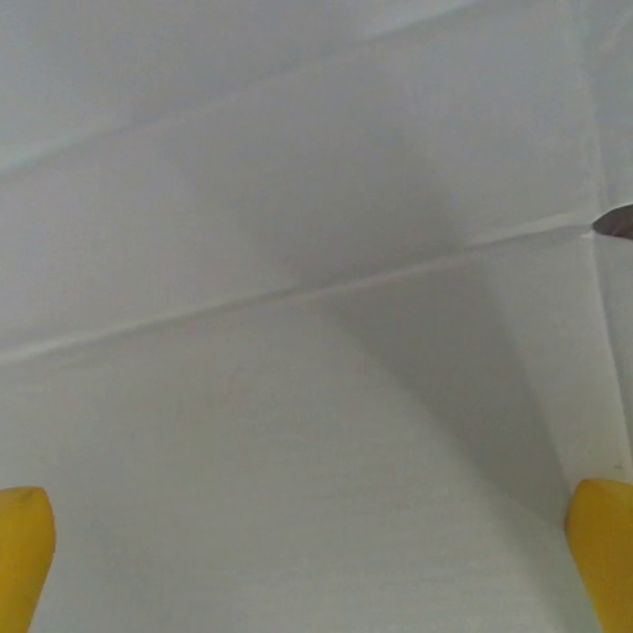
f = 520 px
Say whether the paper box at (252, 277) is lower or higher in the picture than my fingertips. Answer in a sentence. In the picture, the paper box at (252, 277) appears higher than the fingertips.
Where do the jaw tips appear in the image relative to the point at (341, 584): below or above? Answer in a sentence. The jaw tips appear above the point at (341, 584) in the image.
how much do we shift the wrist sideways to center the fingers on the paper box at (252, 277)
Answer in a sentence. Lining my fingers up with the paper box takes a sideways move of 11 millimeters left.
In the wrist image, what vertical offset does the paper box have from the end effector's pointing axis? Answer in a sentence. In the gripper's frame, the paper box sits relative to its pointing line, up or down, at 35 millimeters up.
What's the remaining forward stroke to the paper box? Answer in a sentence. Depth-wise, along the approach, the paper box lies in front of the fingers by 25 millimeters.
